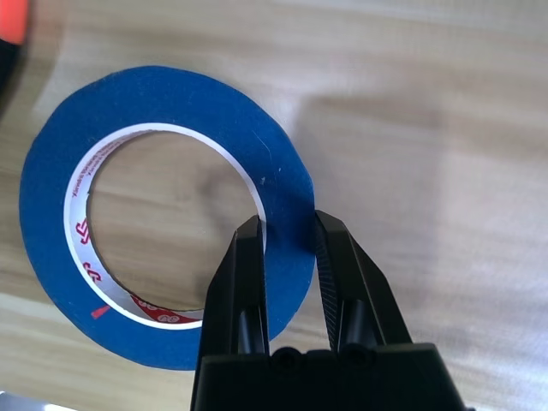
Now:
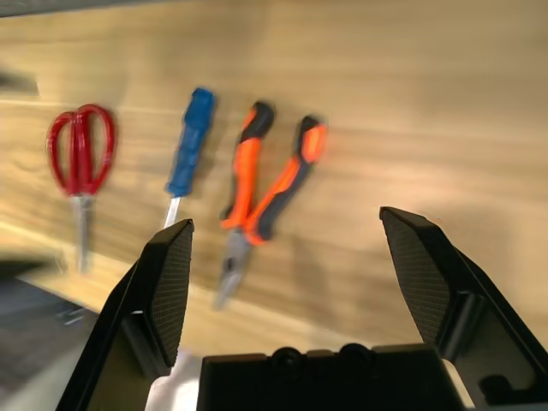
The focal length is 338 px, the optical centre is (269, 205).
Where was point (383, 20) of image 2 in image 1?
out of view
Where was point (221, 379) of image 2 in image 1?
on the gripper
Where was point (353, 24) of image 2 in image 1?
out of view
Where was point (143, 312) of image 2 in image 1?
on the gripper
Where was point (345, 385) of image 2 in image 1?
on the gripper
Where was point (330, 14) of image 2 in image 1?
out of view
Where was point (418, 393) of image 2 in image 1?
on the gripper
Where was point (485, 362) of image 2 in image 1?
on the gripper
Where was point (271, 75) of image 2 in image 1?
out of view
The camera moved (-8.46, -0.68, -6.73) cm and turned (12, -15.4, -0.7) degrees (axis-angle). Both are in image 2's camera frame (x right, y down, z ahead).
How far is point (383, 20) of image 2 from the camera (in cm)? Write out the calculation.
Same point in image 1: out of view, so can't triangulate
Depth by eye: about 22.1 cm
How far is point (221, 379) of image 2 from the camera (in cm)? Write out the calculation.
Same point in image 1: it moves with the camera, so can't triangulate
Depth by eye: about 6.2 cm
